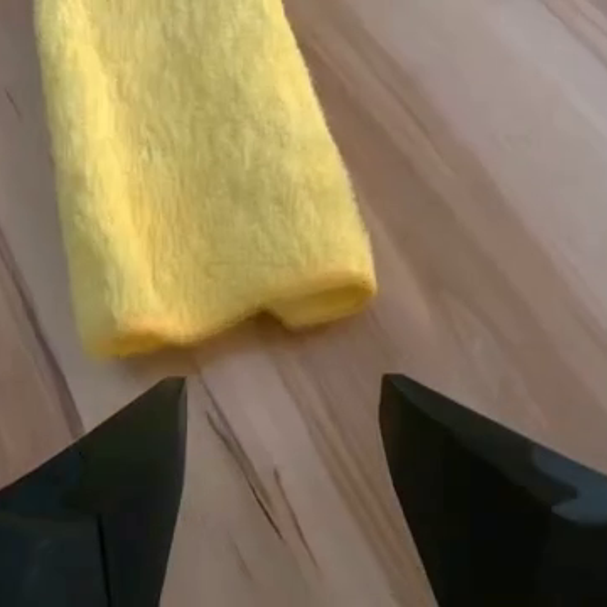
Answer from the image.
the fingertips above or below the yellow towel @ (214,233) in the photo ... below
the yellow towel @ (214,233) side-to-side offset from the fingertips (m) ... 0.018 left
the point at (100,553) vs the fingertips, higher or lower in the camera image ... lower
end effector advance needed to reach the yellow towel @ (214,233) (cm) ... 5.3
